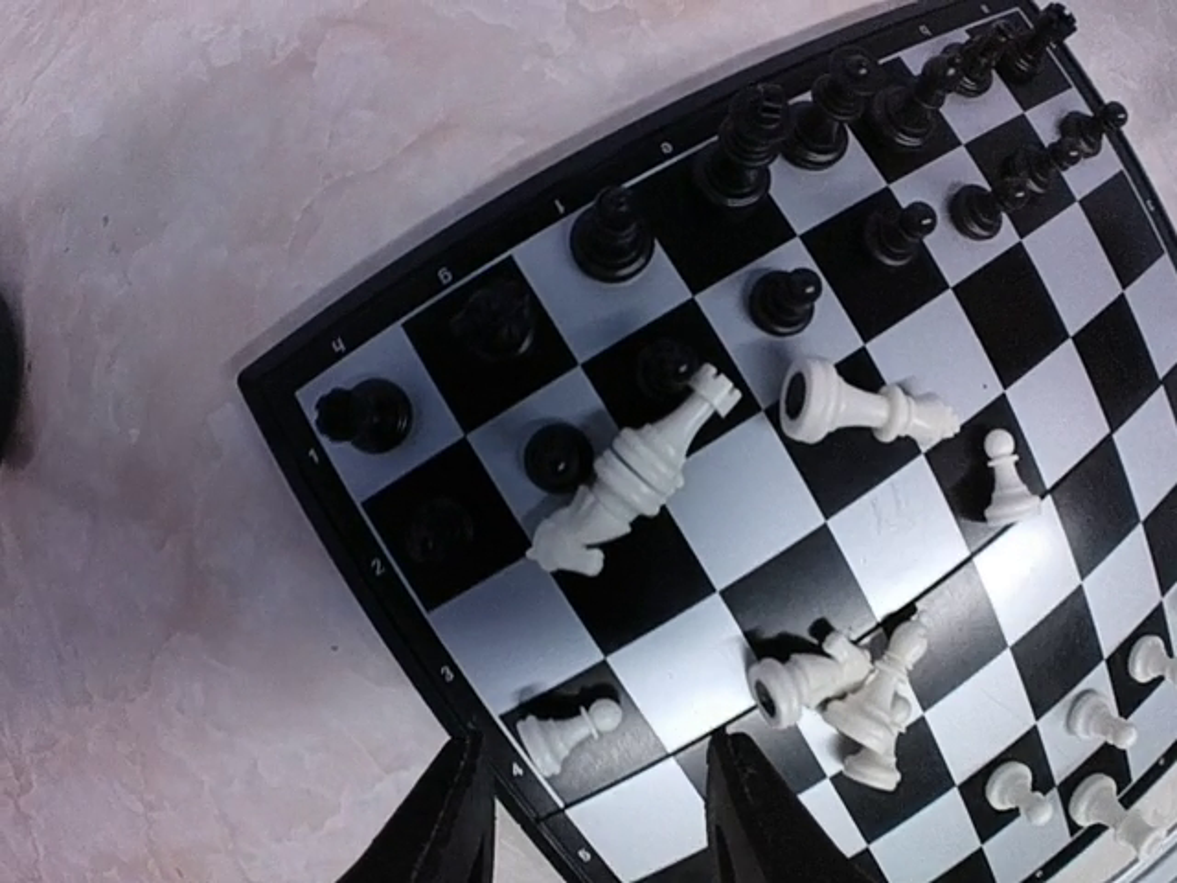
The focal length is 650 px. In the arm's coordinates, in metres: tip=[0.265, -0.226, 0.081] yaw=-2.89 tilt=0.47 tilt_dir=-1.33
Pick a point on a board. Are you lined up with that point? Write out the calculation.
Board: pixel (1039, 330)
Spot straight below the gripper: (595, 654)
Gap right in the picture ≈ 0.126 m
Gap up in the picture ≈ 0.080 m
Picture right, in the arm's axes = (cos(yaw), sin(yaw)) = (cos(-2.89), sin(-2.89)) = (-0.969, -0.249)
Picture up, in the arm's axes = (-sin(yaw), cos(yaw)) = (0.249, -0.969)
Move = gap right × picture right + gap up × picture up = 0.126 × (-0.969, -0.249) + 0.080 × (0.249, -0.969) = (-0.102, -0.109) m
Goal = tip + move = (0.265, -0.226) + (-0.102, -0.109) = (0.163, -0.335) m
Length of the move = √((-0.102)² + (-0.109)²) = 0.149 m
Lined up (within 0.02 m)? 0.149 ≥ 0.02, so no
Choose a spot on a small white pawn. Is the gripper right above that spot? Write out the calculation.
Small white pawn: pixel (1016, 504)
Spot straight below the gripper: (595, 654)
Gap right in the picture ≈ 0.105 m
Gap up in the picture ≈ 0.034 m
Picture right, in the arm's axes = (cos(yaw), sin(yaw)) = (cos(-2.89), sin(-2.89)) = (-0.969, -0.249)
Picture up, in the arm's axes = (-sin(yaw), cos(yaw)) = (0.249, -0.969)
Move = gap right × picture right + gap up × picture up = 0.105 × (-0.969, -0.249) + 0.034 × (0.249, -0.969) = (-0.093, -0.059) m
Goal = tip + move = (0.265, -0.226) + (-0.093, -0.059) = (0.172, -0.285) m
Length of the move = √((-0.093)² + (-0.059)²) = 0.110 m
Lined up (within 0.02 m)? 0.110 ≥ 0.02, so no
